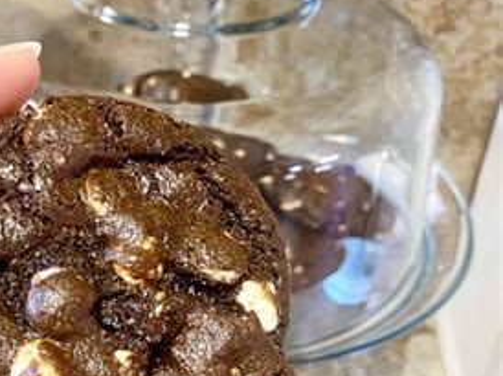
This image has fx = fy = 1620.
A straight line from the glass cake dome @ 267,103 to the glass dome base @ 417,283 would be 12.7 cm long.
